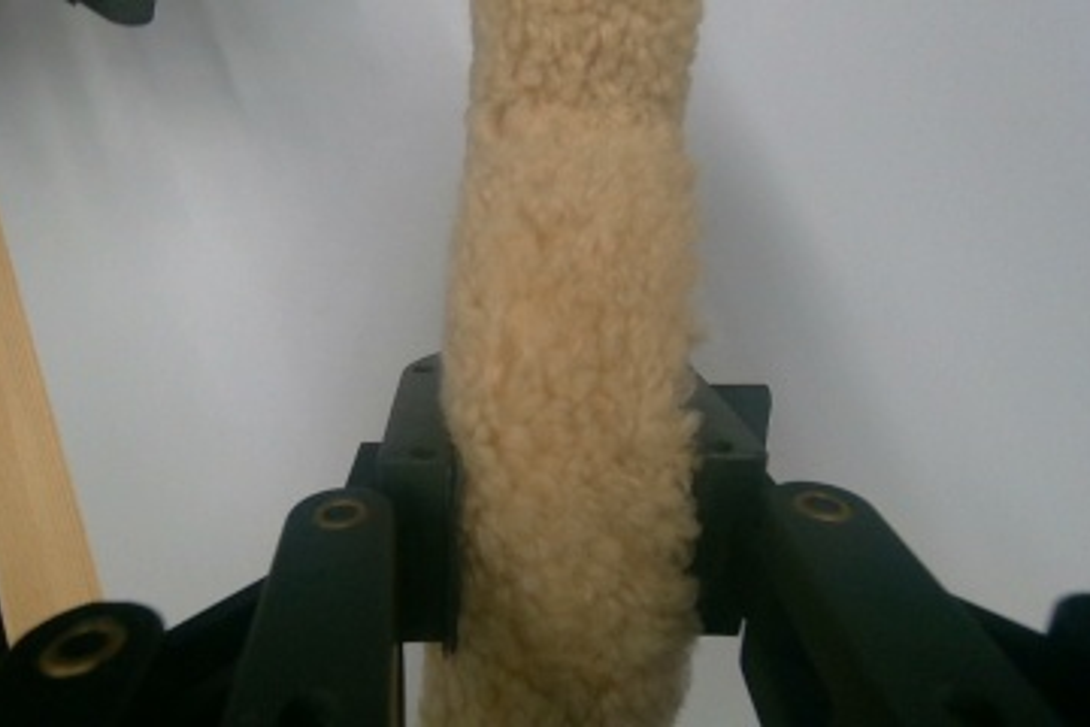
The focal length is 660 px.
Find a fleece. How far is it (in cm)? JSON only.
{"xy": [570, 337], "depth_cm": 8.3}
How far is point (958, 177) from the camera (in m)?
0.257
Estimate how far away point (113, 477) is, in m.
0.246
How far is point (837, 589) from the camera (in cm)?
6.0
